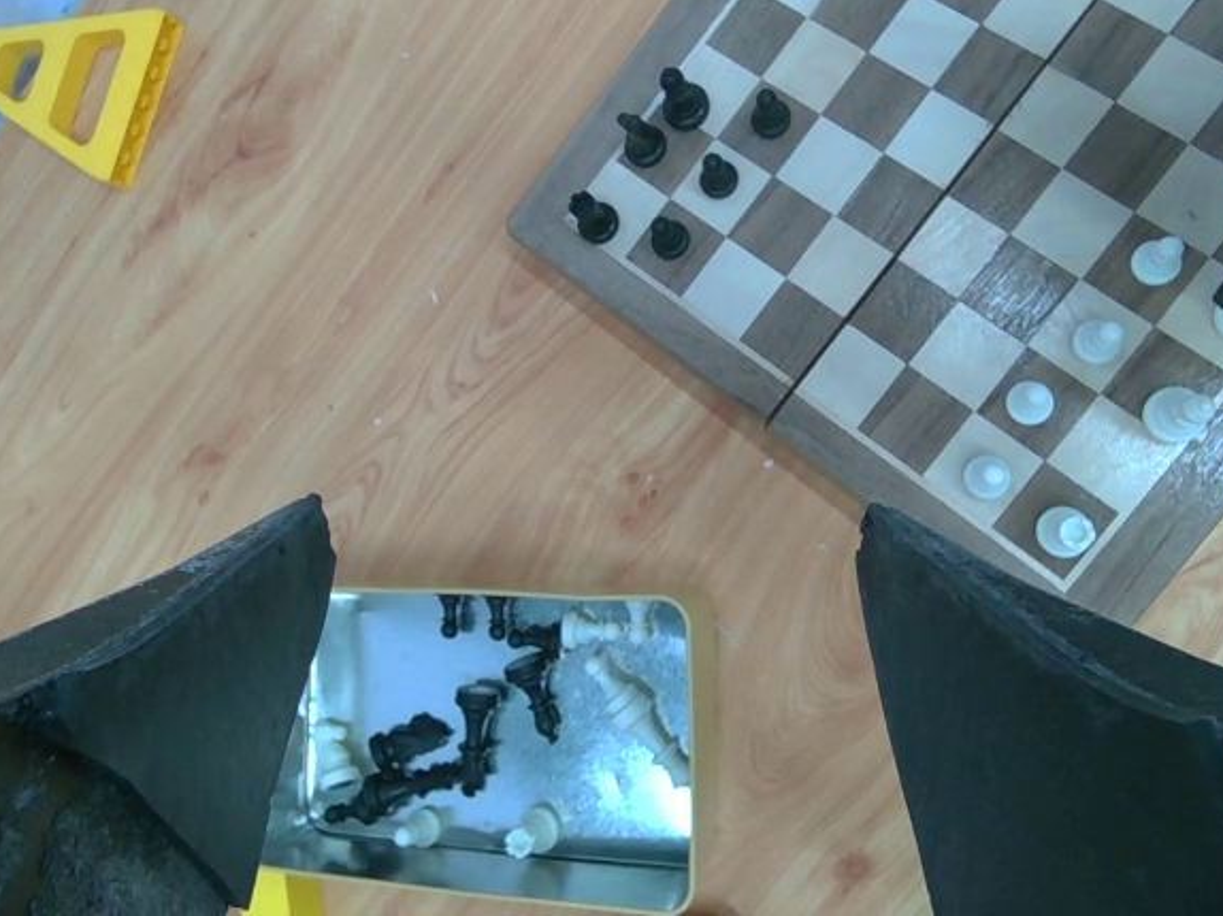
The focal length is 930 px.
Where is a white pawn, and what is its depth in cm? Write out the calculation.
Pixel: (1179, 410)
Endpoints: (1143, 415), (1213, 415)
Size in pixels = 1213 - 1143 = 70 px
Actual size ≈ 2.3 cm
Depth = focal length * actual size / size in pixels = 930 * 2.3 / 70 = 30.6 cm
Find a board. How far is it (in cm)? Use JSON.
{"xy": [1028, 52], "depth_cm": 34.9}
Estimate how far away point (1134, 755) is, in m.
0.073
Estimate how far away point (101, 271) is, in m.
0.493
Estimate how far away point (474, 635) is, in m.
0.410
